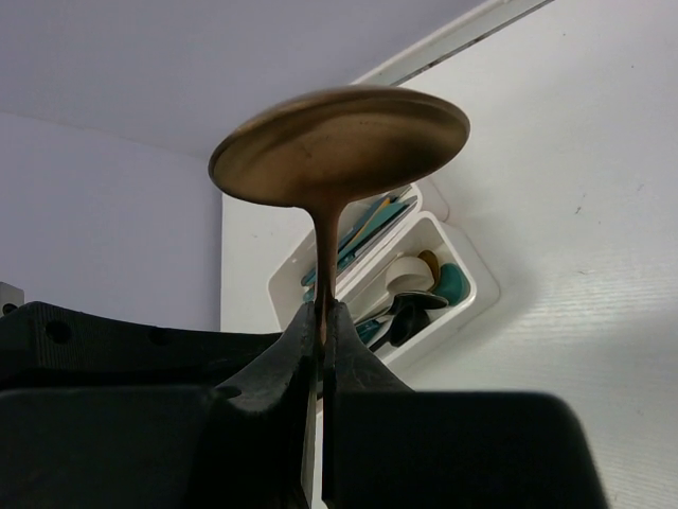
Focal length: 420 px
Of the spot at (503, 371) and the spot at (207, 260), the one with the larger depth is the spot at (207, 260).
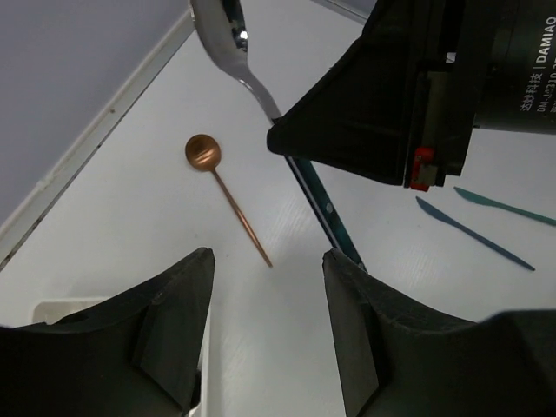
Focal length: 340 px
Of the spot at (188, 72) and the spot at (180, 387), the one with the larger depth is the spot at (188, 72).
